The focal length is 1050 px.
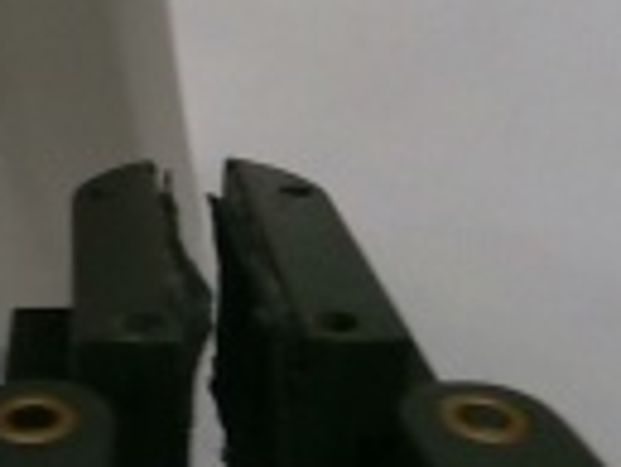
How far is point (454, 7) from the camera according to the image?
203 millimetres

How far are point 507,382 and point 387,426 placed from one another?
0.309 ft

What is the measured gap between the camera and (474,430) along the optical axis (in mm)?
75

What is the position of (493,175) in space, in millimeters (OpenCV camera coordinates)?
(30, -10, 186)

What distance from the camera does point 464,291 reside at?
176 mm

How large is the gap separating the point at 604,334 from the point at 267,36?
0.078 m

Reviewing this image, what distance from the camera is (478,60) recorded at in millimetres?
198

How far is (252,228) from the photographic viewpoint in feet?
0.316

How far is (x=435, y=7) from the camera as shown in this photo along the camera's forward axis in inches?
8.00

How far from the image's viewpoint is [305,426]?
0.257 ft

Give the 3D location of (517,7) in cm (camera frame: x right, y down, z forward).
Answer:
(3.7, -4.2, 20.5)

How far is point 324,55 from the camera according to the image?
19.6cm

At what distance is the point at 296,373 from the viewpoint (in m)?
0.078

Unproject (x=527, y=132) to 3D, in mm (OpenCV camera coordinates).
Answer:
(36, -18, 191)
